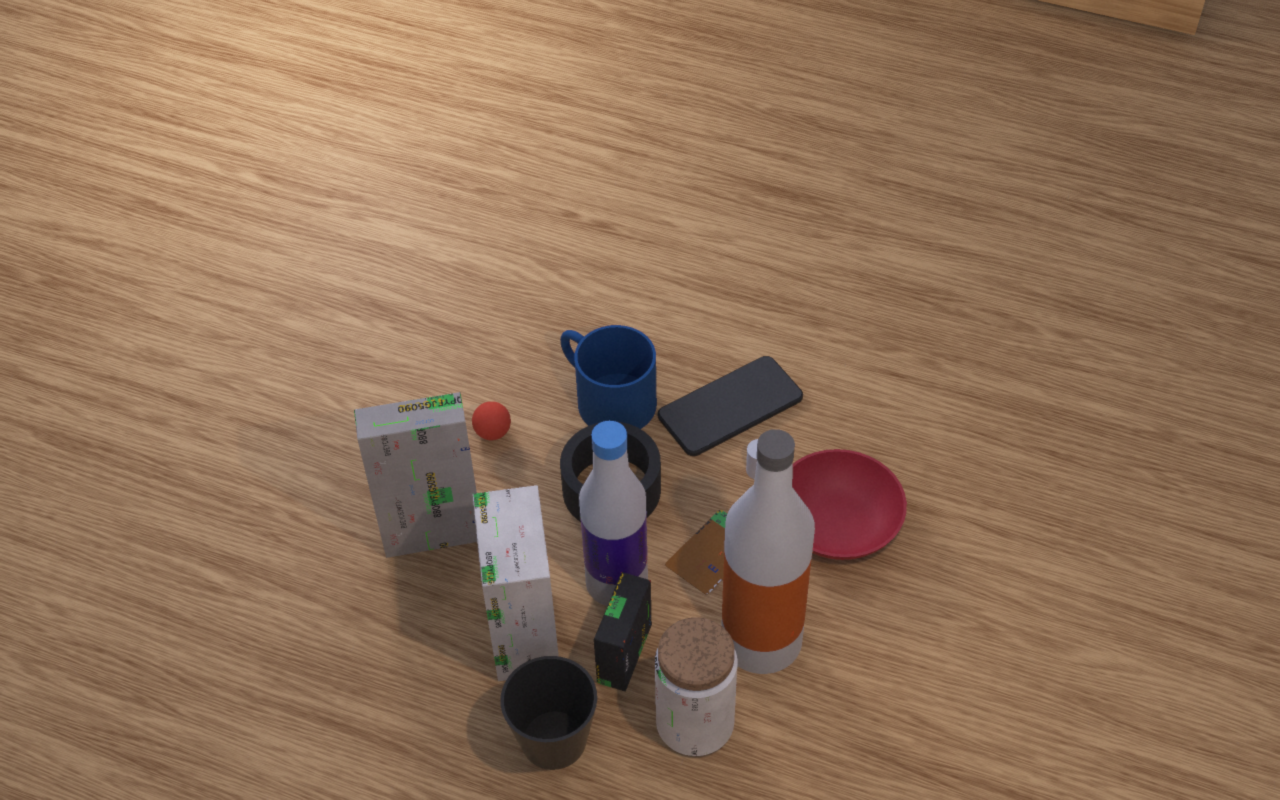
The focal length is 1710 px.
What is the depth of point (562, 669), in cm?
150.7
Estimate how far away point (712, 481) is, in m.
1.711
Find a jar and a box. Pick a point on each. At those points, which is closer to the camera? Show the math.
Jar: at (695, 686), depth ≈ 142.4 cm
Box: at (419, 473), depth ≈ 156.7 cm
Comparison: 142.4 < 156.7
Closer to the camera: jar
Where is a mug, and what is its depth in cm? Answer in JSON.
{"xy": [613, 366], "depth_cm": 178.6}
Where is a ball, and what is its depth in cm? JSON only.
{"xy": [491, 420], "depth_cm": 171.9}
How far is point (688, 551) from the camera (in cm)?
165.8
